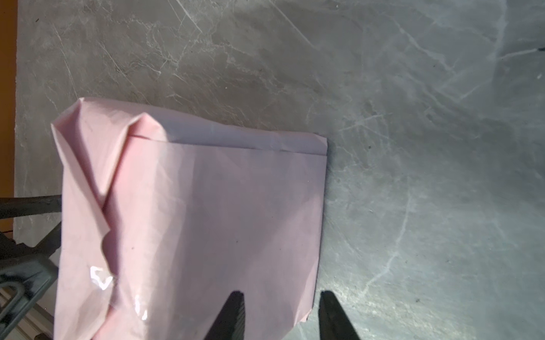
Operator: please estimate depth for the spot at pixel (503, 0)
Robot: Roughly 13.6 centimetres.
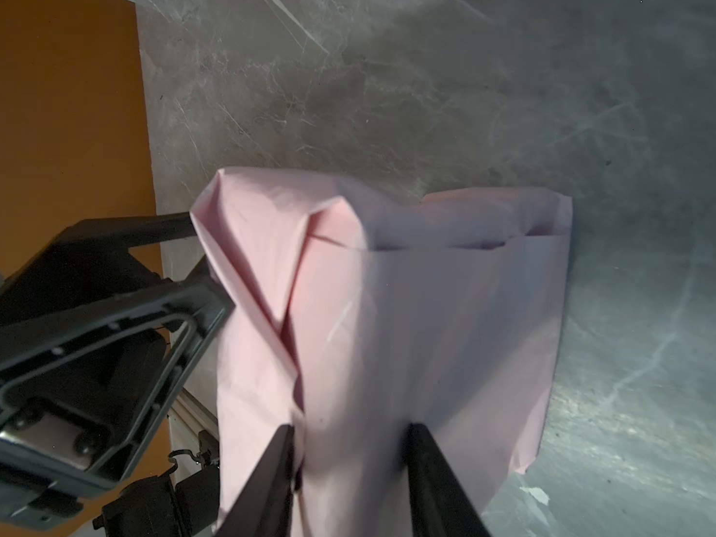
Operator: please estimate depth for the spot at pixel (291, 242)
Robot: Roughly 8.2 centimetres.
